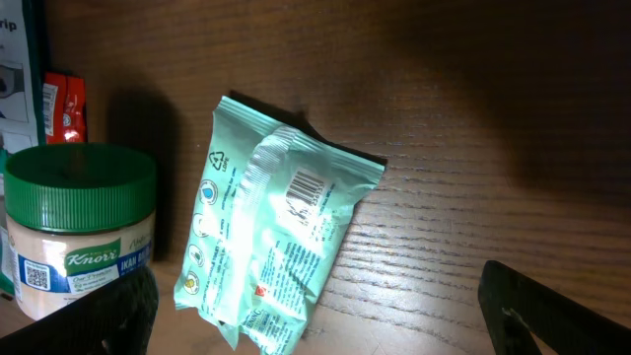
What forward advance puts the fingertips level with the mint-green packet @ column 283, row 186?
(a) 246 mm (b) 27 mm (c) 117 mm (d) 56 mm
(d)
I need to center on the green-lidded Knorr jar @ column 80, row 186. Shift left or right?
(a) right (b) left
(b)
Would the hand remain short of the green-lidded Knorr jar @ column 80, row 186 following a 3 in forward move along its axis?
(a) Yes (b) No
(b)
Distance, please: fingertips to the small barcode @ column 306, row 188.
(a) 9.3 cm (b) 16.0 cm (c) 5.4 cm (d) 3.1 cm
(c)
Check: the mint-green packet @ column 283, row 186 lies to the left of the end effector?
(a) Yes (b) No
(a)
